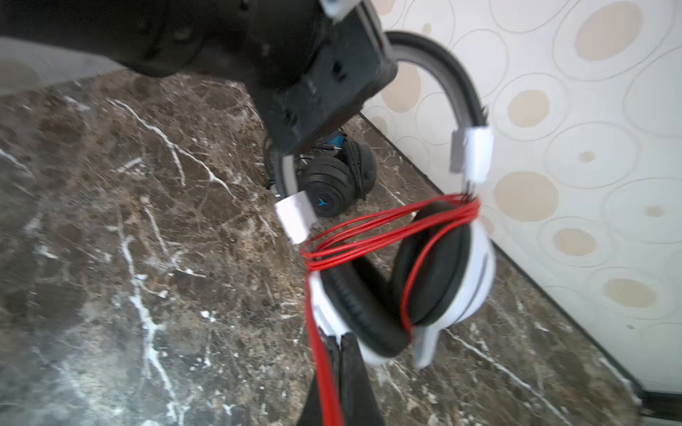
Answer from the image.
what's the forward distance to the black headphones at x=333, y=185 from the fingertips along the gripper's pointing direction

The black headphones at x=333, y=185 is 28.7 centimeters ahead.

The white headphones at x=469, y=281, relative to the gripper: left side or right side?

Easy: right.

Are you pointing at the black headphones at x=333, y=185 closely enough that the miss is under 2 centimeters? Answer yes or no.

No

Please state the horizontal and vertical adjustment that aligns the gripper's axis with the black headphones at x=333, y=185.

It's 0.8 centimeters left and 4.8 centimeters down.

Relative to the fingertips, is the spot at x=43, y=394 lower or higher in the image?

In the image, the spot at x=43, y=394 appears lower than the fingertips.

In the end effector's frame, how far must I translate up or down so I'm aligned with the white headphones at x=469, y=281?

The gripper should go 2.2 centimeters down.

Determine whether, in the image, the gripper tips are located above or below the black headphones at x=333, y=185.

In the image, the gripper tips are below the black headphones at x=333, y=185.

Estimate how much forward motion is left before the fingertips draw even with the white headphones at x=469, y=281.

Around 5.8 centimeters to go.

